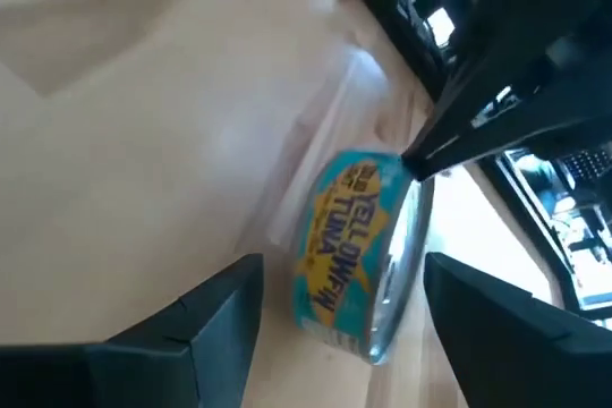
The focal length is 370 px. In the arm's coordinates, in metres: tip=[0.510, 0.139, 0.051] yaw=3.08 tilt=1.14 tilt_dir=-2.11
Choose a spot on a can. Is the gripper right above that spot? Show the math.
Can: pixel (366, 213)
Where the gripper would land: (237, 309)
Error right in the image ≈ 0.007 m
Error up in the image ≈ 0.020 m
Image right, in the arm's axes = (cos(yaw), sin(yaw)) = (cos(3.08), sin(3.08)) = (-0.998, 0.062)
Image up, in the arm's axes = (-sin(yaw), cos(yaw)) = (-0.062, -0.998)
Move = error right × image right + error up × image up = 0.007 × (-0.998, 0.062) + 0.020 × (-0.062, -0.998) = (-0.008, -0.020) m
New position = tip + move = (0.510, 0.139) + (-0.008, -0.020) = (0.502, 0.119) m
Length of the move = √((-0.008)² + (-0.020)²) = 0.022 m
Lined up (within 0.02 m)? 0.022 ≥ 0.02, so no
